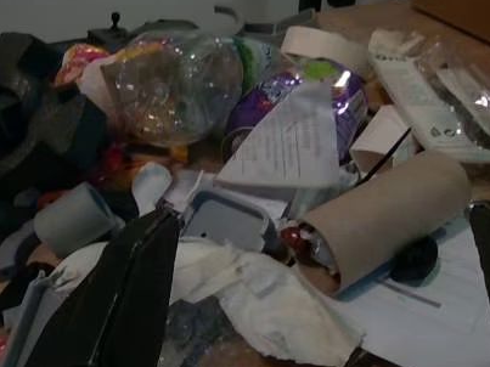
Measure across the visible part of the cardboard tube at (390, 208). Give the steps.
Real size ≈ 10.0 cm
Opposite edges: (300, 268), (459, 164)
Size in the image = √((459 - 300)² + (268 - 164)²) = 190 px
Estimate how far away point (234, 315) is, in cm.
19.7
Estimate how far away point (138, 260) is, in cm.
8.0
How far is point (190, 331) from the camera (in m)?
0.19
